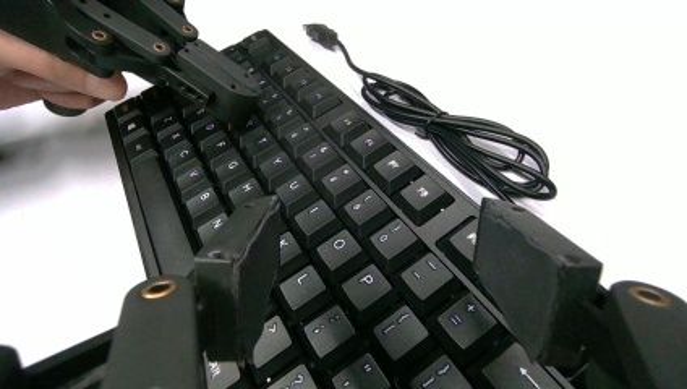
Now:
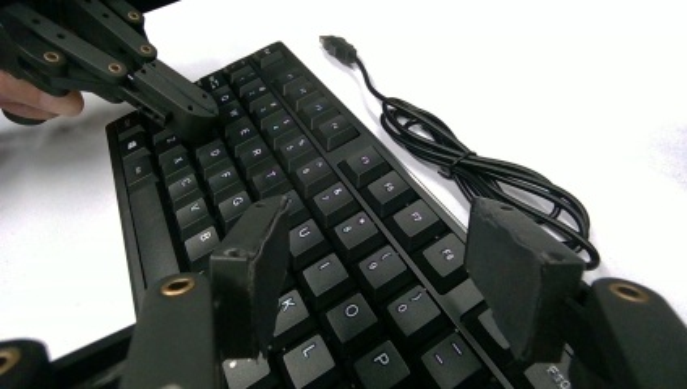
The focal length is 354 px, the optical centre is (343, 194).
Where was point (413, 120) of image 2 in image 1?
[392, 91]
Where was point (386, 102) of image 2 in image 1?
[367, 76]
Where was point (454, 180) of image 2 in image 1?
[430, 139]
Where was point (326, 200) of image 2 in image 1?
[313, 157]
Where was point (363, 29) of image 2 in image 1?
[343, 16]
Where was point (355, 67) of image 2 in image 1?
[337, 49]
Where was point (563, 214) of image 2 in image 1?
[526, 159]
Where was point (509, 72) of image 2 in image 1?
[478, 45]
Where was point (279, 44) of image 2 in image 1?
[265, 32]
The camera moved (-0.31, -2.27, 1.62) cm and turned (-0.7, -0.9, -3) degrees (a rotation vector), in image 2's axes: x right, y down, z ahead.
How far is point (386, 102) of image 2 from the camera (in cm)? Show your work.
Match in image 1: (367, 76)
Lens distortion: small
Corrected for the turn = (367, 76) rotated by (0.7, 0.9, 3) degrees = (379, 73)
Parallax in y = 73 - 102 = -29 px
Pixels from centre = 73 - 194 = -121 px
Depth = (focal length * move down - pixels from centre * move ahead) / parallax = (354 * (-2.27) - (-121) * 1.62) / (-29) = (-803.58 - (-196.02)) / (-29) = -607.56 / (-29) = 21.0 cm
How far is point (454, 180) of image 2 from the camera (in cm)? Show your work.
Match in image 1: (430, 139)
Lens distortion: small
Corrected for the turn = (430, 139) rotated by (0.7, 0.9, 3) degrees = (439, 139)
Parallax in y = 139 - 180 = -41 px
Pixels from centre = 139 - 194 = -55 px
Depth = (focal length * move down - pixels from centre * move ahead) / parallax = (354 * (-2.27) - (-55) * 1.62) / (-41) = (-803.58 - (-89.1)) / (-41) = -714.48 / (-41) = 17.4 cm
